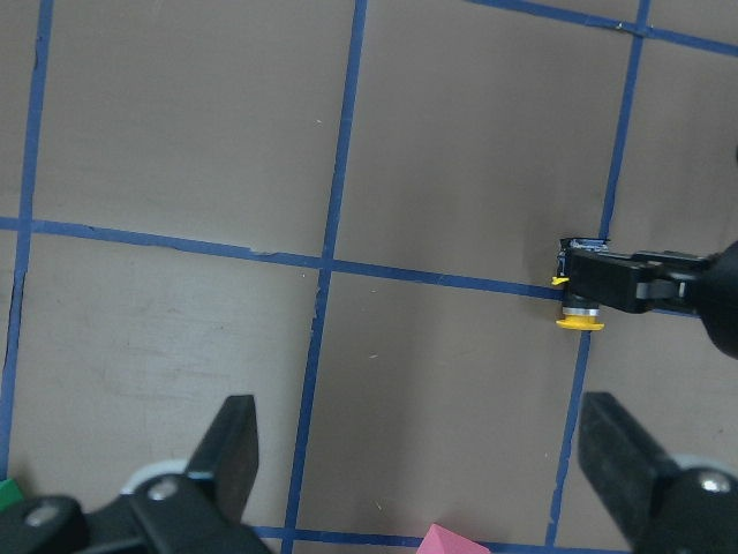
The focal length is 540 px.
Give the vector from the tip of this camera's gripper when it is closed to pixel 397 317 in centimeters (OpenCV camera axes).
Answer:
(0.5, -0.2, 30.3)

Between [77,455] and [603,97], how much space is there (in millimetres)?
537

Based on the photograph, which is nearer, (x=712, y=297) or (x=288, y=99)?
(x=712, y=297)

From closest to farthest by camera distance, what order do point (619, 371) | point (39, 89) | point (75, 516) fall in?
point (75, 516), point (39, 89), point (619, 371)

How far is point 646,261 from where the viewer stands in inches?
15.45

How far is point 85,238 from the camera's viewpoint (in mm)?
428

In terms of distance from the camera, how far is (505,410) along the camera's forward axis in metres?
0.482

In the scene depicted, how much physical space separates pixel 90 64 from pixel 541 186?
0.378m

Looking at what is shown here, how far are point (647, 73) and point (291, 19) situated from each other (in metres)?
0.309

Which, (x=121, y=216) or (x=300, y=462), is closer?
(x=121, y=216)

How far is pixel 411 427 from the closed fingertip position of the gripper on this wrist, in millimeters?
328

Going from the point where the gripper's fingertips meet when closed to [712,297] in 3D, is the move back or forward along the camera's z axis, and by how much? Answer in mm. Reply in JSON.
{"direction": "forward", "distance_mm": 127}

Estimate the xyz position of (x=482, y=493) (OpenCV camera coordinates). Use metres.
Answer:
(0.094, 0.197, 0.487)

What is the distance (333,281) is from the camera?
1.488 ft

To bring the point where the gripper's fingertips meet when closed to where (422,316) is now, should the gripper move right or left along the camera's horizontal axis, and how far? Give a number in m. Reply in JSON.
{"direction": "right", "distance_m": 0.027}

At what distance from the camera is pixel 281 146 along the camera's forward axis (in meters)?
0.439

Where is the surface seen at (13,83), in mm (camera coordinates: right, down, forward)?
(-280, -147, 411)

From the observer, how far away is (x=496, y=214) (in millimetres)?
465

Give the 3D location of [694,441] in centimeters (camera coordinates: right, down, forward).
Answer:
(29.9, 15.7, 50.8)

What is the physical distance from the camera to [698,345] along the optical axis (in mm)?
499

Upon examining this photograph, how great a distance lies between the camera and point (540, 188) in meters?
0.468

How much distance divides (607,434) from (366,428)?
360 mm

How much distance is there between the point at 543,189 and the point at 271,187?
0.763 ft

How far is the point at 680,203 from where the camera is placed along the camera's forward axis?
48.5cm

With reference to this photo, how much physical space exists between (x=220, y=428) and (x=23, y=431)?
0.410 meters

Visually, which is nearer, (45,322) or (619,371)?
(45,322)

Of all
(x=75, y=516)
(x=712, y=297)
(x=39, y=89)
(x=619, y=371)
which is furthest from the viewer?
(x=619, y=371)
